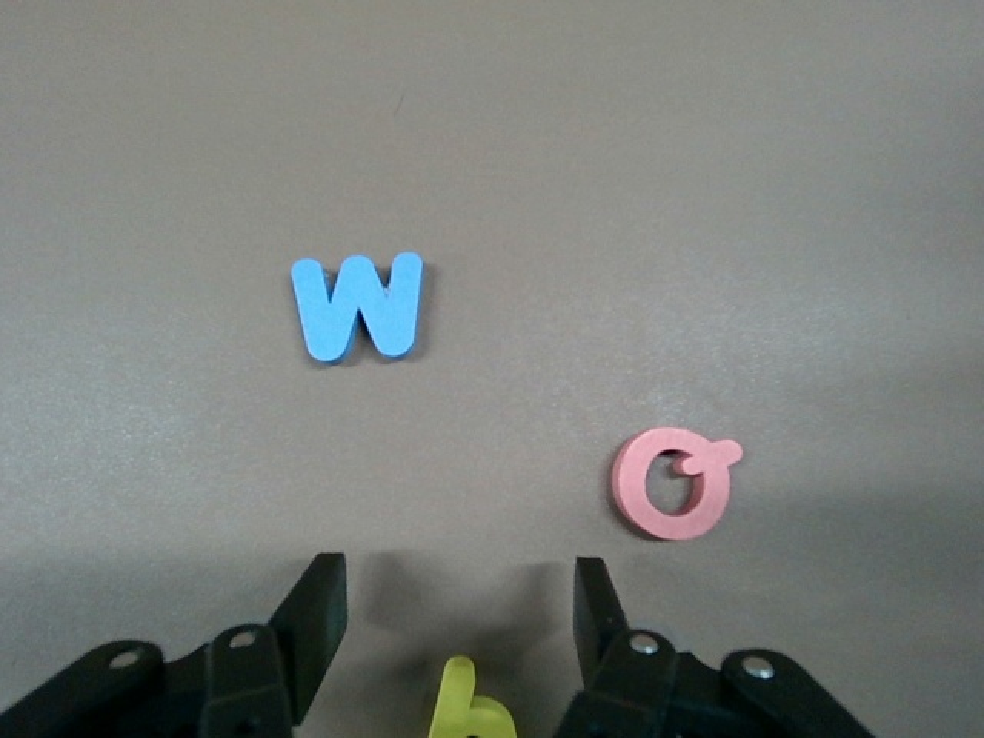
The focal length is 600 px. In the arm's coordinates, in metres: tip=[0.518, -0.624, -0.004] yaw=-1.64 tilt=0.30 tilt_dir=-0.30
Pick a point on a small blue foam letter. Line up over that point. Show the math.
Small blue foam letter: pixel (329, 311)
Spot straight below the gripper: (459, 598)
Offset right in the picture ≈ -0.038 m
Offset up in the picture ≈ 0.083 m
Picture right, in the arm's axes = (cos(yaw), sin(yaw)) = (cos(-1.64), sin(-1.64)) = (-0.069, -0.998)
Picture up, in the arm's axes = (-sin(yaw), cos(yaw)) = (0.998, -0.069)
Move = offset right · picture right + offset up · picture up = -0.038 · (-0.069, -0.998) + 0.083 · (0.998, -0.069) = (0.085, 0.032) m
Target = tip + move = (0.518, -0.624) + (0.085, 0.032) = (0.603, -0.592) m
Length of the move = √(0.085² + 0.032²) = 0.091 m
Lined up to begin with (within 0.02 m)? 0.091 ≥ 0.02, so no
